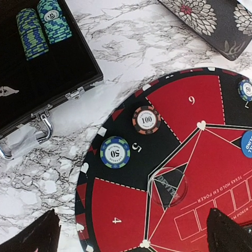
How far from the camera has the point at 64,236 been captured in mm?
233

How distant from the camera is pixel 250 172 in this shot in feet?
0.846

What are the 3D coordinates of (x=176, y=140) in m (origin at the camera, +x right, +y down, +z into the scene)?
(0.076, 0.021, 0.259)

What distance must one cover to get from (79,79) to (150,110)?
109mm

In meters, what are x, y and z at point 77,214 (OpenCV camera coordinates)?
(-0.073, 0.132, 0.237)

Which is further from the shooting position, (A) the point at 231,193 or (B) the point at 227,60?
(B) the point at 227,60

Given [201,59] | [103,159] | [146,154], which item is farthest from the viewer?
[201,59]

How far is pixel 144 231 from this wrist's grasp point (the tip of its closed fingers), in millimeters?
182

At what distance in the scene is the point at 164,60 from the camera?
0.913 feet

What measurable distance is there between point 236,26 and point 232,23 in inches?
0.41

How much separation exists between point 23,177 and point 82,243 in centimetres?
13.8

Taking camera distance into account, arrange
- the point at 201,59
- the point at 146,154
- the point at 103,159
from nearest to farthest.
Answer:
the point at 103,159 → the point at 146,154 → the point at 201,59

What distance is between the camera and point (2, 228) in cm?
22.6

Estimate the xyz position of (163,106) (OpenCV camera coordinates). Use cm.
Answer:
(5.7, -2.9, 26.4)

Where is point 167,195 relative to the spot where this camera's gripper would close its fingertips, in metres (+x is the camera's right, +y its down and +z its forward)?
(0.057, 0.046, 0.150)

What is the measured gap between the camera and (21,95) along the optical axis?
0.251m

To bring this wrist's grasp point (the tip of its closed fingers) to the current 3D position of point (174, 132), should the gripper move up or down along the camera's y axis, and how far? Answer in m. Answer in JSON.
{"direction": "up", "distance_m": 0.045}

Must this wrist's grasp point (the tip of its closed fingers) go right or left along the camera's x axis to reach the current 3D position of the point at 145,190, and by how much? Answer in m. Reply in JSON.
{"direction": "right", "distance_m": 0.024}

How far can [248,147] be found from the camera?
0.260 metres

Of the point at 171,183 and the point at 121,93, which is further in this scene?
the point at 121,93

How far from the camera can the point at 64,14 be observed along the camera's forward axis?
0.250 m

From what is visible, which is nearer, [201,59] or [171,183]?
[171,183]

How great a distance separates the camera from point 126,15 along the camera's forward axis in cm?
28.8

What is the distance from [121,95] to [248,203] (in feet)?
0.976

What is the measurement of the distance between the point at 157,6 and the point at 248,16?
0.719ft

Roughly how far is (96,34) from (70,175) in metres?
0.235

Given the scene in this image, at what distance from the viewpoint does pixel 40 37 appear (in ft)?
0.770
